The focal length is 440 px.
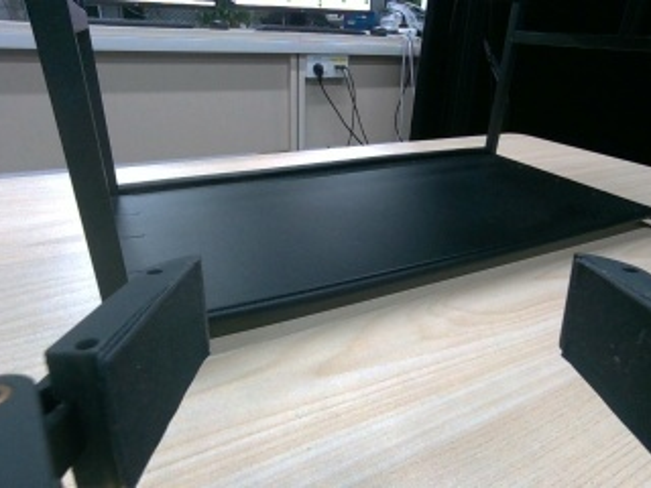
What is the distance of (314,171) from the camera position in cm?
36.2

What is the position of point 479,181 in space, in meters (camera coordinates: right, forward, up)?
(0.130, 0.367, 0.052)

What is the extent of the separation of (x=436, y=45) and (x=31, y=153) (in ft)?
3.936

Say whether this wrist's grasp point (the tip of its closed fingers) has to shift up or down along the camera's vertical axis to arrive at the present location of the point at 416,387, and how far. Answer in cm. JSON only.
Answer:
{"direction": "down", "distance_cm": 4.8}

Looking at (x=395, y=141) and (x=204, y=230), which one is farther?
(x=395, y=141)

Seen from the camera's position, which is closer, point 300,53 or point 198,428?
point 198,428

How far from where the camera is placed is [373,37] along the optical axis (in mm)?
1570

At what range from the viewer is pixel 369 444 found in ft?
0.477

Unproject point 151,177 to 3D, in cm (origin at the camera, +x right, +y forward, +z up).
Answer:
(-15.2, 39.6, 5.8)

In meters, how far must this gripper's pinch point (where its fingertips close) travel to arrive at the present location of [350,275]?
0.112

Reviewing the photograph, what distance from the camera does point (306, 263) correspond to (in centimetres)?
23.5

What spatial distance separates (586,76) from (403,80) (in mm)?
705

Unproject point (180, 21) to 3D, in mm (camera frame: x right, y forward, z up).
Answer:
(-520, 1613, 801)

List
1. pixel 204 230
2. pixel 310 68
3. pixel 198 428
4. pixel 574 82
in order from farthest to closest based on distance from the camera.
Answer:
pixel 310 68 → pixel 574 82 → pixel 204 230 → pixel 198 428

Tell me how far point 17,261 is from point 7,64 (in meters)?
1.184

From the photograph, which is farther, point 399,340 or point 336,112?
point 336,112

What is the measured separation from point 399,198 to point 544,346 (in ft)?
0.518

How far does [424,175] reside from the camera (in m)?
0.368

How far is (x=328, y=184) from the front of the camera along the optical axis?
342 millimetres

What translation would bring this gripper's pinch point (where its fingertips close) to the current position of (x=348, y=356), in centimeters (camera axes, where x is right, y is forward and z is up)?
(-0.6, 7.1, -3.9)

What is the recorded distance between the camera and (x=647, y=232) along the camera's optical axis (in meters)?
0.308

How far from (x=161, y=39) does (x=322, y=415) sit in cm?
131.2

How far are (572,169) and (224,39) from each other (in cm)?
113.0

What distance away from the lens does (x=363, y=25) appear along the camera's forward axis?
5.781ft

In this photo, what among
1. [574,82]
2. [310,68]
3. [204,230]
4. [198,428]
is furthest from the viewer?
[310,68]

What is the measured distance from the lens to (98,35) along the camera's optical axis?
118.4 cm

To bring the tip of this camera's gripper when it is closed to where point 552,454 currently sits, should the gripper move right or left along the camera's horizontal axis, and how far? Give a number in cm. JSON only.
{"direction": "right", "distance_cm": 6.0}
